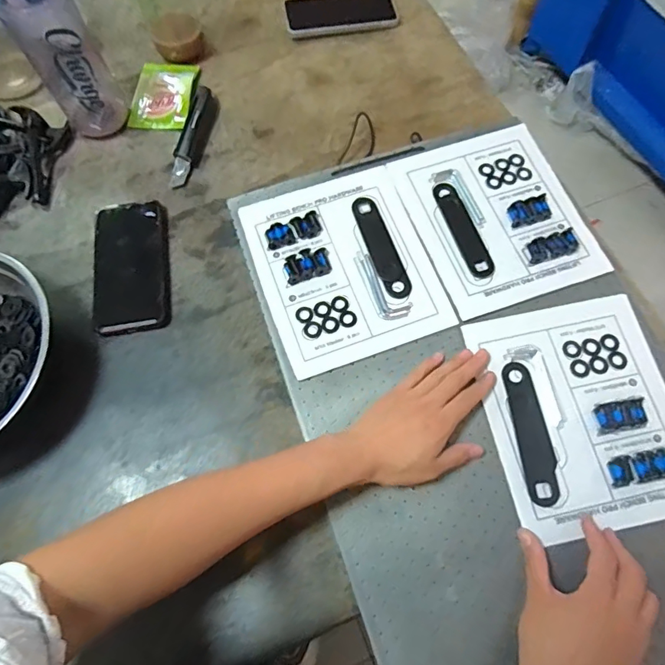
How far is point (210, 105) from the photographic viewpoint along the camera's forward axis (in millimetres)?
638

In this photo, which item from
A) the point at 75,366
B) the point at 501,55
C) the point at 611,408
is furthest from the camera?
the point at 501,55

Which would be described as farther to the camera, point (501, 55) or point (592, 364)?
point (501, 55)

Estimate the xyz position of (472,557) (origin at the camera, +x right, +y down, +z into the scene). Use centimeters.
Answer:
(12.8, 20.6, 42.6)

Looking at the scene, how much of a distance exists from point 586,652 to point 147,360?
475 mm

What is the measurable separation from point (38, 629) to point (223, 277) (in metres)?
0.365

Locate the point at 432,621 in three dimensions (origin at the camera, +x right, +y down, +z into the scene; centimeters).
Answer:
(8.8, 25.4, 41.0)

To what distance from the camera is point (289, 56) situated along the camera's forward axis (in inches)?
26.80

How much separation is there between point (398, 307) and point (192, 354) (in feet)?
0.752

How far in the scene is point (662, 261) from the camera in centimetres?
141.6

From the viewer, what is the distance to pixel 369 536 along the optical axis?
43.7 centimetres

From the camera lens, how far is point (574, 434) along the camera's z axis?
1.506 ft

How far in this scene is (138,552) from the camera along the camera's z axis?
0.317 meters

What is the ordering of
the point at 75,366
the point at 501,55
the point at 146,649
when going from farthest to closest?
the point at 501,55
the point at 75,366
the point at 146,649

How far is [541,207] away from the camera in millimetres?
553

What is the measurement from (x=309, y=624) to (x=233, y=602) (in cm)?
7.1

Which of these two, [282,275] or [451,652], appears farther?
[282,275]

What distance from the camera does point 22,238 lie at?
57.9 centimetres

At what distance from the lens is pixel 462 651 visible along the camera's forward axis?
1.328 feet

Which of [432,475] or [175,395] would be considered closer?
[432,475]

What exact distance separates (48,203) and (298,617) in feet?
1.800

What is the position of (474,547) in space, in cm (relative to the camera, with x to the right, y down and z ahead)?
(13.1, 19.8, 42.9)

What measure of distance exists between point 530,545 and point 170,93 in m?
0.689
